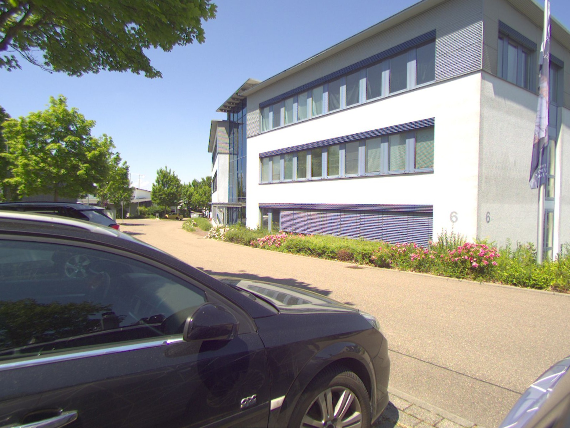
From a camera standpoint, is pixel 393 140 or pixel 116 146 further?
pixel 116 146

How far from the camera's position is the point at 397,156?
1544 centimetres

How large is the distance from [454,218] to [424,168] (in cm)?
223

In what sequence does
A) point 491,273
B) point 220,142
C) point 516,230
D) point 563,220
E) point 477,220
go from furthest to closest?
point 220,142, point 563,220, point 516,230, point 477,220, point 491,273

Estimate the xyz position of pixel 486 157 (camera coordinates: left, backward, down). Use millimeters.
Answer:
(-6922, -12775, -1873)

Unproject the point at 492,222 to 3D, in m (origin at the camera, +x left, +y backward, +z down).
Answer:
(-7.35, -13.19, 0.29)

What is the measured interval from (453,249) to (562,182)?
10653 millimetres

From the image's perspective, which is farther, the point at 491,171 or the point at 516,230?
the point at 516,230

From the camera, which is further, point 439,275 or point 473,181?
point 473,181

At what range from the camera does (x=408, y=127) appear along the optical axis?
14.7 meters

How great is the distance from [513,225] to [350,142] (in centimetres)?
742

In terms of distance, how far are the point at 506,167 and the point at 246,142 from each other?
15.7 meters

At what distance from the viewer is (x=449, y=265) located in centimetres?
978

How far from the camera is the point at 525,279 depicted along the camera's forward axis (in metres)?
8.38

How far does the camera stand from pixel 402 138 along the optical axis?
1526 cm

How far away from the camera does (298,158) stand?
67.7ft

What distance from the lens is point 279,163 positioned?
22003 millimetres

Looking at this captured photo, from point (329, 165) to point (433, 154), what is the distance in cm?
570

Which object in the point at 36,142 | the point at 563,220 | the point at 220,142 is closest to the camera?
the point at 563,220

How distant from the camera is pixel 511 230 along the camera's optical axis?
46.2 ft

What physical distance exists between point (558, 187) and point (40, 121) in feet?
91.7

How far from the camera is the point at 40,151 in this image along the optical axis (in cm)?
2075

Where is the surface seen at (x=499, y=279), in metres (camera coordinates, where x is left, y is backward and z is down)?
(-5.13, -8.93, 1.50)
